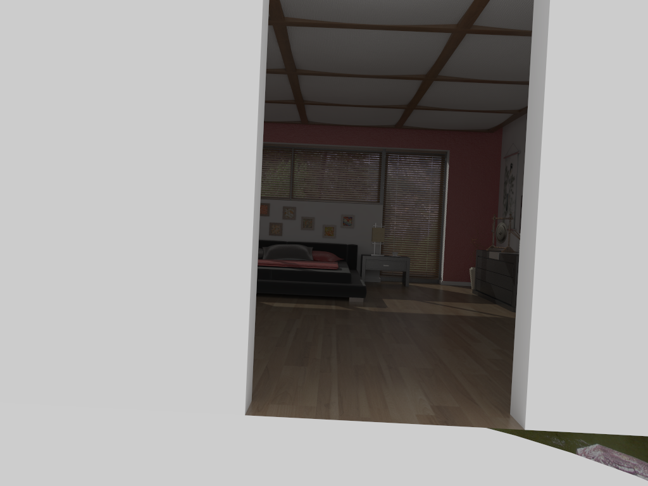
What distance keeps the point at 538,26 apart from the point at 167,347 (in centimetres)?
214

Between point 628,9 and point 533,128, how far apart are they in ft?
1.97

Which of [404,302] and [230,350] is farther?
[404,302]

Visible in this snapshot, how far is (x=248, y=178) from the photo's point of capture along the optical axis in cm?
238

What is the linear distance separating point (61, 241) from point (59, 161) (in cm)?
34

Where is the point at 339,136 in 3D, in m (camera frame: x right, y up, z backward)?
(0.24, 1.66, -8.74)

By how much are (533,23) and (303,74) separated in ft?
11.4

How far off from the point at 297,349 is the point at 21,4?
2.46m

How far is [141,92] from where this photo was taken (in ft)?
7.81

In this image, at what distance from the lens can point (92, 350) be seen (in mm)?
2415

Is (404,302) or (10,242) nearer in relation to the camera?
(10,242)

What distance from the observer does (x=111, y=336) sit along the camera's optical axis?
2412 millimetres

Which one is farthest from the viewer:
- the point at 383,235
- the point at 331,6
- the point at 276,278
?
the point at 383,235

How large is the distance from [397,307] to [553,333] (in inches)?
142

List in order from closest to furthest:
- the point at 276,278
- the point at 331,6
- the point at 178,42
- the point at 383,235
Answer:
1. the point at 178,42
2. the point at 331,6
3. the point at 276,278
4. the point at 383,235

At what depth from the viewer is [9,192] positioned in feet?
7.88

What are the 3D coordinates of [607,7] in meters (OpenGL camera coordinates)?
(1.18, 0.98, -2.34)

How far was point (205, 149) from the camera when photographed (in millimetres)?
2384

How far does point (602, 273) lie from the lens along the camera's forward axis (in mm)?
2374

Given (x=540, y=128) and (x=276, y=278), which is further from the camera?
(x=276, y=278)

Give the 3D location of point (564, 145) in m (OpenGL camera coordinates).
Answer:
(1.01, 0.41, -2.36)

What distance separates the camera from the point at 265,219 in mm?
8695

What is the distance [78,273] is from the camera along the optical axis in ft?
7.90
